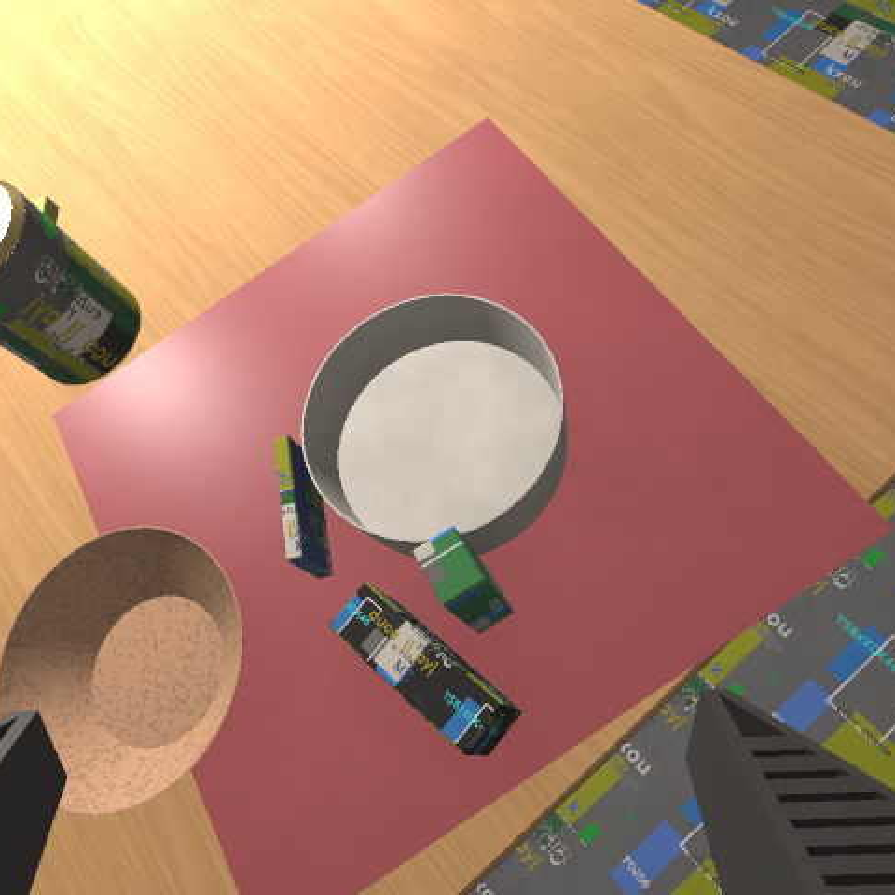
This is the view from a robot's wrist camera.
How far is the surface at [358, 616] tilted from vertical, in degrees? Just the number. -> 90
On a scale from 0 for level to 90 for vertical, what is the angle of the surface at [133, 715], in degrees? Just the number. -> 0
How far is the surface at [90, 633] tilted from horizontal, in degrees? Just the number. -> 46
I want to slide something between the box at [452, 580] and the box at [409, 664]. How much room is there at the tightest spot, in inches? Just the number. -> 0.5
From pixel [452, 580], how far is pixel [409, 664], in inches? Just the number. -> 1.6
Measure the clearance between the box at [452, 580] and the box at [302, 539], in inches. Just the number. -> 2.5
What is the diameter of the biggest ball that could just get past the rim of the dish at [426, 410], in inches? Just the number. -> 4.9
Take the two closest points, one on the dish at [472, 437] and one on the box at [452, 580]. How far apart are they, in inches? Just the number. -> 0.2
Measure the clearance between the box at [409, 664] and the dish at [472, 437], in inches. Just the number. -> 0.9
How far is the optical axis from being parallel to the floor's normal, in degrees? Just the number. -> 26
